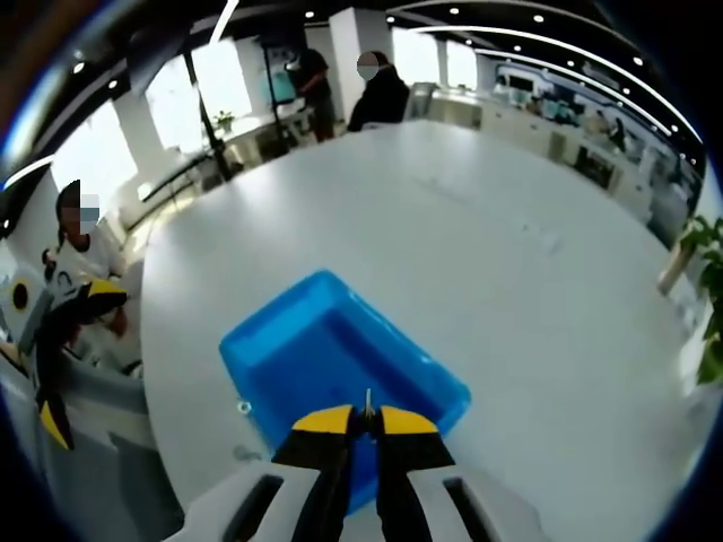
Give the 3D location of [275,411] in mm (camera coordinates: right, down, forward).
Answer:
(-80, 109, 187)

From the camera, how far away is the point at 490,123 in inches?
66.70

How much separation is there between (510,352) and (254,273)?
328mm

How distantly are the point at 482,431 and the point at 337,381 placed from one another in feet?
0.45

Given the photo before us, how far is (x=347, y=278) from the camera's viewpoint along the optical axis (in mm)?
286

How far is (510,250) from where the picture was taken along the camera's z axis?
0.965 feet

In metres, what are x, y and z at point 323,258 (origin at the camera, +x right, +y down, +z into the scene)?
(-0.054, -0.044, 0.313)

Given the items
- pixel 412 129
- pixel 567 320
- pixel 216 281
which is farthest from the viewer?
pixel 412 129

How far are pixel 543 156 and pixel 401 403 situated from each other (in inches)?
97.38

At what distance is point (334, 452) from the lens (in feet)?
0.20

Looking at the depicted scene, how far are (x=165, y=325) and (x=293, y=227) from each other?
10.23 inches

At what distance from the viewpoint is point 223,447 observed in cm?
16.4

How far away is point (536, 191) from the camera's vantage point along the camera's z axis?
411 mm

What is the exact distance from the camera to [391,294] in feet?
0.87

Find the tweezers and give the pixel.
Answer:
[367,401]

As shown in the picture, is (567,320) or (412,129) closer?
(567,320)

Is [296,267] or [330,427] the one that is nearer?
[330,427]

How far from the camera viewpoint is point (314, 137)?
2125 millimetres
